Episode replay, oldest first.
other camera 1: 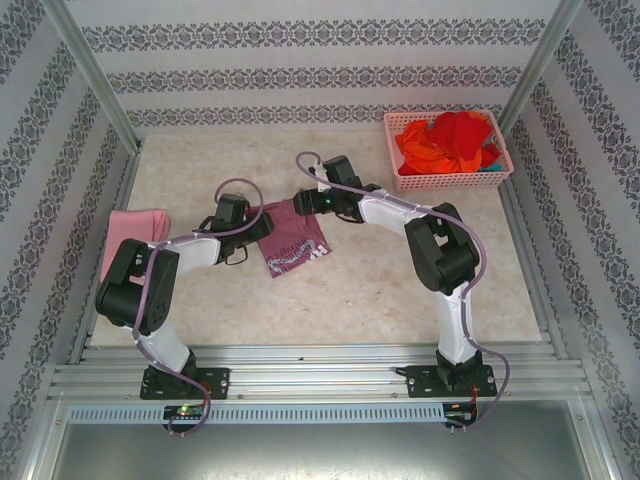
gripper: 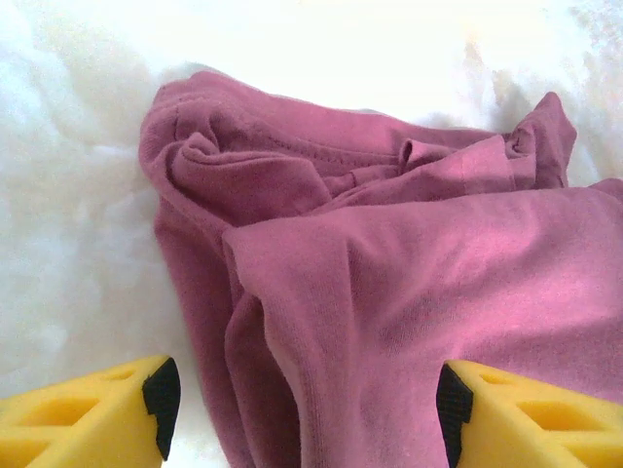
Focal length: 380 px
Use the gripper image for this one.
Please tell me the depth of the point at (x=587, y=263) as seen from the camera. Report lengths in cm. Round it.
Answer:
Seen from the camera, the point at (x=587, y=263) lies at a depth of 13 cm.
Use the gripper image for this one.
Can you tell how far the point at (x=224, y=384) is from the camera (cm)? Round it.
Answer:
Looking through the camera, the point at (x=224, y=384) is about 11 cm away.
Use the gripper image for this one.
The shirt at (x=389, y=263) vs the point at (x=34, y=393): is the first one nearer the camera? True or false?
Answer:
false
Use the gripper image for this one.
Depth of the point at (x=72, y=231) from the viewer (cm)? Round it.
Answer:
The point at (x=72, y=231) has a depth from the camera of 11 cm.
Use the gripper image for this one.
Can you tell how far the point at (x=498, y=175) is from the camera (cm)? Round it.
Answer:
The point at (x=498, y=175) sits 15 cm from the camera.
